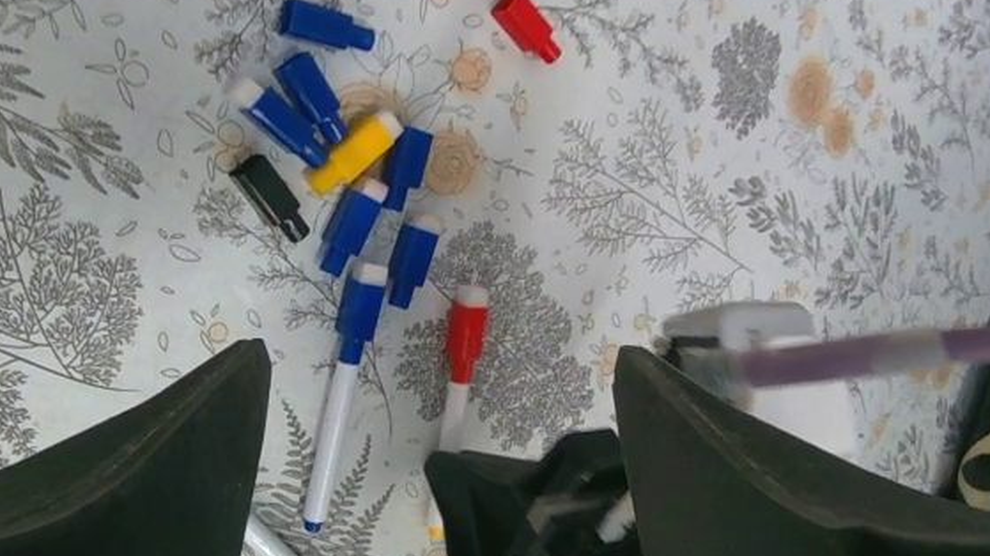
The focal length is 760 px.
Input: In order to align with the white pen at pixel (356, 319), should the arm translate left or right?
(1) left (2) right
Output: (1) left
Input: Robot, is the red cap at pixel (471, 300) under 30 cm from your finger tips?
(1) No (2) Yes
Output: (2) Yes
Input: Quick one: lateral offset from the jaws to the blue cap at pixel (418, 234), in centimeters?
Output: 1.3 cm to the left.
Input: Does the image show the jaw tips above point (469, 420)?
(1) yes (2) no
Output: (1) yes
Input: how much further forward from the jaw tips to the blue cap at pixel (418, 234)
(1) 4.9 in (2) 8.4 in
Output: (1) 4.9 in
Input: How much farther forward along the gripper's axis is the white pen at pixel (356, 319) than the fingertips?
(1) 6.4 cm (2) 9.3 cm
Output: (2) 9.3 cm
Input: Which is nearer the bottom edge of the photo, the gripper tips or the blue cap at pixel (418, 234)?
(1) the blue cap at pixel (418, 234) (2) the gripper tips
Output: (2) the gripper tips
